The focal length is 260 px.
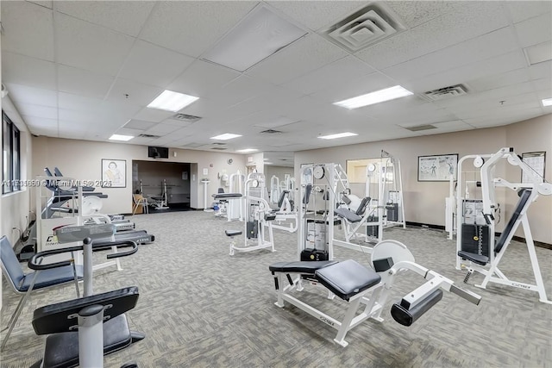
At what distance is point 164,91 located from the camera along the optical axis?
371 cm

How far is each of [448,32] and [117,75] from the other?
3482 millimetres

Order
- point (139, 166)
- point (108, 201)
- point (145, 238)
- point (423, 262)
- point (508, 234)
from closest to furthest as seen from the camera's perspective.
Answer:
point (508, 234) < point (423, 262) < point (145, 238) < point (108, 201) < point (139, 166)

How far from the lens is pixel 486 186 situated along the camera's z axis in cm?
341

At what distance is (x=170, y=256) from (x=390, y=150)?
6.65 metres

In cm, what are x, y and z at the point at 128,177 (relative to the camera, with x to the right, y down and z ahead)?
(-518, -24, 903)

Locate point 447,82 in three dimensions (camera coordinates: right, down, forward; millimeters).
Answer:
(2164, -1287, 3238)

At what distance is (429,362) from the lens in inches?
73.7

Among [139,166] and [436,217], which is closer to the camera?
[436,217]

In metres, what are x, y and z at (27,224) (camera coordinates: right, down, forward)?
(-6.02, 0.98, 6.20)

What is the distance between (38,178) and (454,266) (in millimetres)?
5981

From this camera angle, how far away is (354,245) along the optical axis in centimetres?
451

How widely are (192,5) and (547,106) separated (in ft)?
18.5

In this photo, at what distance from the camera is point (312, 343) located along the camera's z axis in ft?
6.81

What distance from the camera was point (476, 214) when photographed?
4.60 metres

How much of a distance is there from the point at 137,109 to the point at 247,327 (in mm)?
4138

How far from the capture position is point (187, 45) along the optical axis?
7.89 ft

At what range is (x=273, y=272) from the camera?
99.7 inches

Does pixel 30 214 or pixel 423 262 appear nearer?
pixel 423 262

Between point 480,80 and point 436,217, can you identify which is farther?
point 436,217

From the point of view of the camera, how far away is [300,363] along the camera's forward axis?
1.85 m

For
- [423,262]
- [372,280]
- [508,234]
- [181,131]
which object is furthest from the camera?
[181,131]

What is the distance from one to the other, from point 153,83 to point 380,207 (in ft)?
14.3
